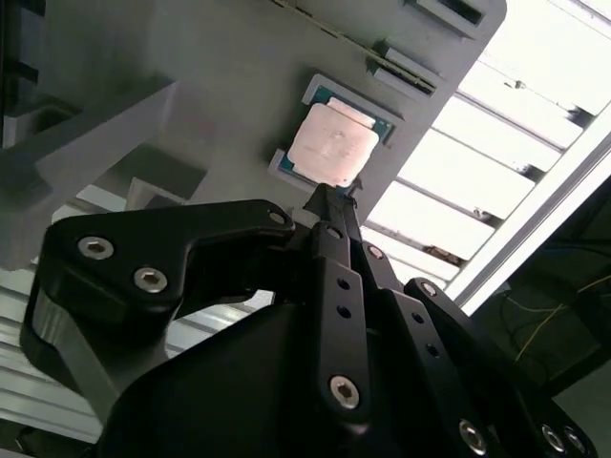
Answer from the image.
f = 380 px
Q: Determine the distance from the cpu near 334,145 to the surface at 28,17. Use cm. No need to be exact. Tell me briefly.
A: Best guess: 18 cm.
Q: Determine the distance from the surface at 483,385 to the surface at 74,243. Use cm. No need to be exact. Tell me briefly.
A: Best guess: 10 cm.
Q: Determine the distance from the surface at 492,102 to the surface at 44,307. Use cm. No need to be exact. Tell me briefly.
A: Best guess: 24 cm.
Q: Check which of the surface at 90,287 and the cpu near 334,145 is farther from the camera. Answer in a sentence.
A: The cpu near 334,145 is further away.
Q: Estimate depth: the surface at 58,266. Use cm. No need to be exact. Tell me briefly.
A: Looks like 7 cm.
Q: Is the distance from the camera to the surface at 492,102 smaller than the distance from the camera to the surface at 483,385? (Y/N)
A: N
